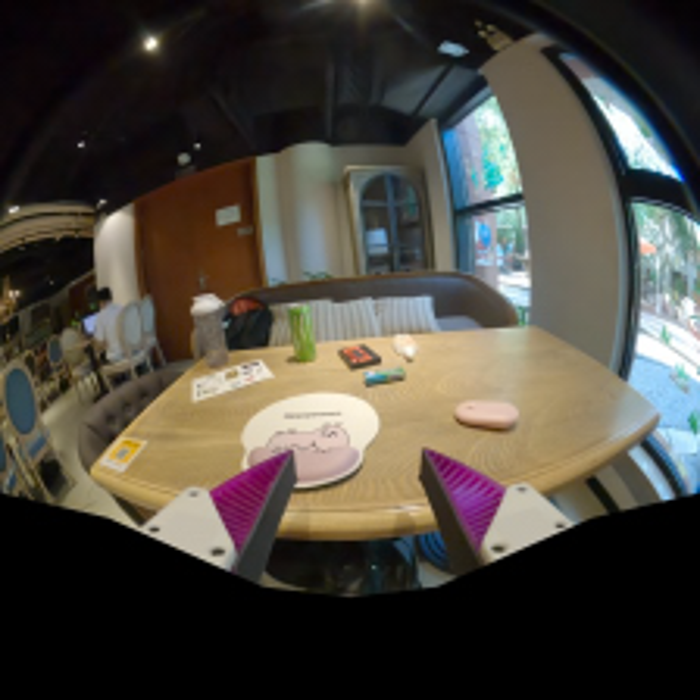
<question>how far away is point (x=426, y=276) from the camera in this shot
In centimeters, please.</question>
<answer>168.0</answer>
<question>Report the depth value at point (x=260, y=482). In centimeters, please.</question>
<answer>11.3</answer>
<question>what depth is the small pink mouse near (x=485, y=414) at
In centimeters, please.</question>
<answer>38.2</answer>
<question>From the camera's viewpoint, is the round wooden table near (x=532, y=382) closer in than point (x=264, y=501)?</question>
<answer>nope</answer>
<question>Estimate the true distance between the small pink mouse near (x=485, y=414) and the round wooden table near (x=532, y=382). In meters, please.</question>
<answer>0.195</answer>
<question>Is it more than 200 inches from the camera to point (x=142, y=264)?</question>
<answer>nope</answer>
